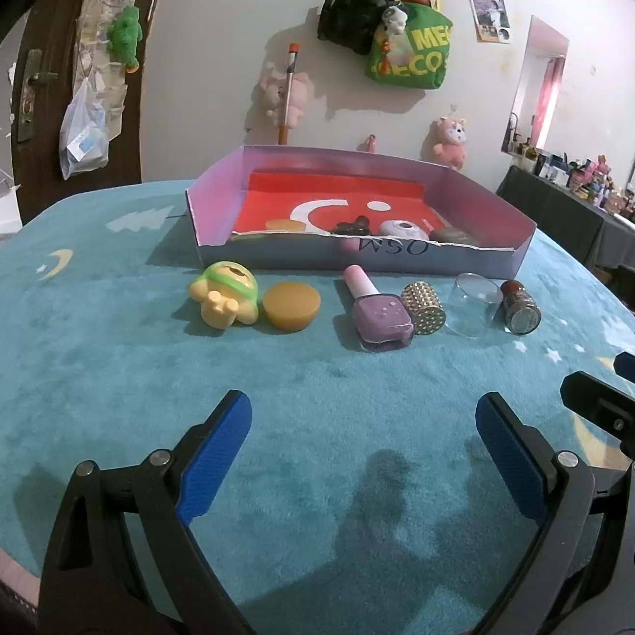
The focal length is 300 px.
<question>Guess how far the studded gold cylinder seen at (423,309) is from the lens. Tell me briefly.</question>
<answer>The studded gold cylinder seen at (423,309) is at a depth of 19.5 centimeters.</answer>
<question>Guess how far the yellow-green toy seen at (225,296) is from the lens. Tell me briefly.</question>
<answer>The yellow-green toy seen at (225,296) is at a depth of 16.6 centimeters.</answer>
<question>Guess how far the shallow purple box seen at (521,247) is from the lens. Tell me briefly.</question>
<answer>The shallow purple box seen at (521,247) is at a depth of 26.8 centimeters.</answer>
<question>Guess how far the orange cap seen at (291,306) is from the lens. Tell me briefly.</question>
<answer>The orange cap seen at (291,306) is at a depth of 18.4 centimeters.</answer>
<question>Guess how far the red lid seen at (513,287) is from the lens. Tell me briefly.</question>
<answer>The red lid seen at (513,287) is at a depth of 24.0 centimeters.</answer>
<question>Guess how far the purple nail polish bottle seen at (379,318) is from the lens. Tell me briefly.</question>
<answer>The purple nail polish bottle seen at (379,318) is at a depth of 18.5 centimeters.</answer>
